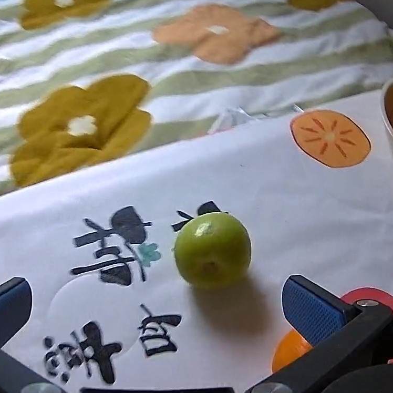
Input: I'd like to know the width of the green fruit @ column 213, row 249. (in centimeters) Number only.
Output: 5.2
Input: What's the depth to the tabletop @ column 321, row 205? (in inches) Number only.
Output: 12.0
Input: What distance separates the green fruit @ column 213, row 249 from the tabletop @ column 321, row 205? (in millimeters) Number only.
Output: 122
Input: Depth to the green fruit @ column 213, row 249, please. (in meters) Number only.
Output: 0.242
